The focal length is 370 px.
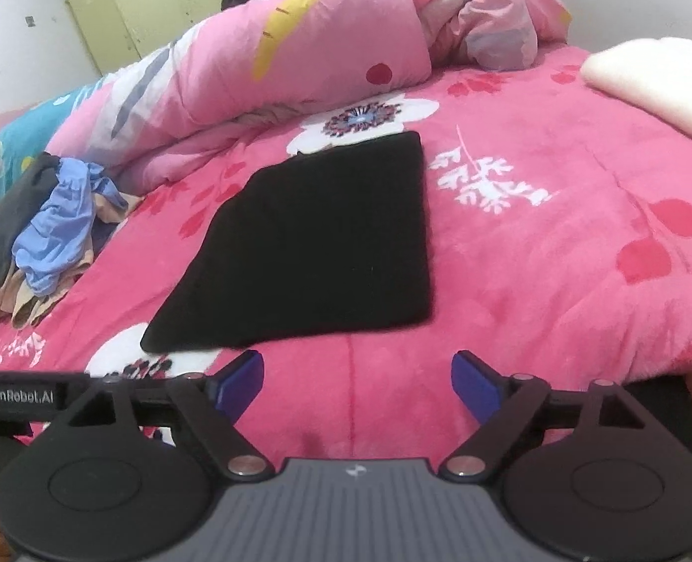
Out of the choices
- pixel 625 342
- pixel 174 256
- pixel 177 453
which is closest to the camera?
pixel 177 453

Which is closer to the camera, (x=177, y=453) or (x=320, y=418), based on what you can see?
(x=177, y=453)

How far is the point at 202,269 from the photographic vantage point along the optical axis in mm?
330

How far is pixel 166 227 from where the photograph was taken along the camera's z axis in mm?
505

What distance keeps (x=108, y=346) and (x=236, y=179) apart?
0.311 metres

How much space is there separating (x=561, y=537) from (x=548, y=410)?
4.5 cm

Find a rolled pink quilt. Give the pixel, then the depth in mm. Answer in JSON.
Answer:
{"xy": [276, 64], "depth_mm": 521}

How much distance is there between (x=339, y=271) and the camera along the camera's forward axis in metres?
0.262

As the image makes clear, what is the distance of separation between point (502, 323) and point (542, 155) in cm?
21.3

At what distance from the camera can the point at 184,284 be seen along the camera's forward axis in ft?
1.060

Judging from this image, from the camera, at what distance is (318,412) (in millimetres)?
195

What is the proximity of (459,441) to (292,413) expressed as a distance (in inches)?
3.68

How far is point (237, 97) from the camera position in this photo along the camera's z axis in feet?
1.890

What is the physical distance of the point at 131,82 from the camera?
54.8cm

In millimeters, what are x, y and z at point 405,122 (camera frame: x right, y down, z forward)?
(81, -219, 476)

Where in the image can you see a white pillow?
(673, 89)

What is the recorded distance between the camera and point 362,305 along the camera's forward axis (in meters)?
0.232

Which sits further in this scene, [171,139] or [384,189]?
[171,139]

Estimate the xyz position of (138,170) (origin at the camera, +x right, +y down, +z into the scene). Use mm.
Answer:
(-417, -220, 638)

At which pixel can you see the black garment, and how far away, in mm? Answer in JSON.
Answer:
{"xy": [315, 248], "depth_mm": 289}
